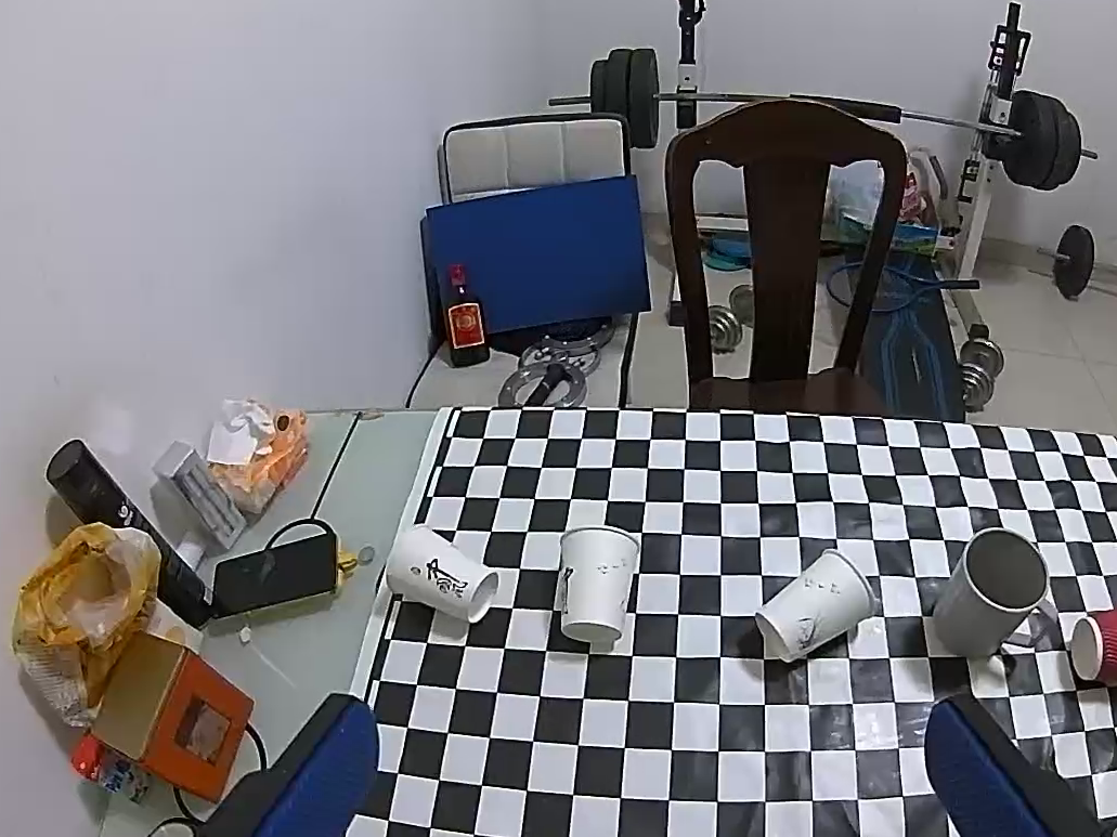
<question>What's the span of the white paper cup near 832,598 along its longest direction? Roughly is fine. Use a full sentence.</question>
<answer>The span of the white paper cup near 832,598 along its longest direction is 10 cm.</answer>
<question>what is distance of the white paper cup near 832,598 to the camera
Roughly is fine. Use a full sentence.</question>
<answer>In camera coordinates, the white paper cup near 832,598 has a depth of 53 cm.</answer>
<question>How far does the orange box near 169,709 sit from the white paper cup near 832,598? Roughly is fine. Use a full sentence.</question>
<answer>The distance from the white paper cup near 832,598 to the orange box near 169,709 is 55 cm.</answer>
